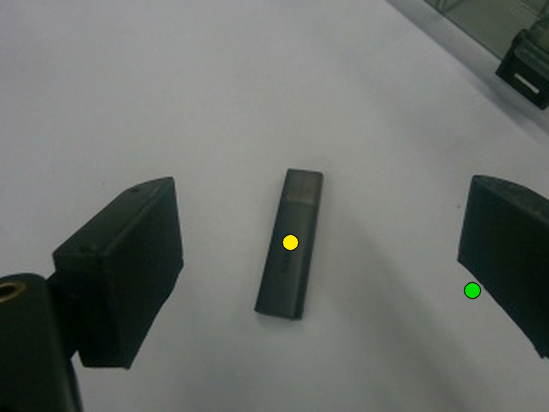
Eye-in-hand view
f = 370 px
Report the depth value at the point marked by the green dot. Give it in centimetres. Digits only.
13.7
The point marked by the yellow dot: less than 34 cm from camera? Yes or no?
yes
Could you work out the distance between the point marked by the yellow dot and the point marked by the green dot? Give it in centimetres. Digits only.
7.1
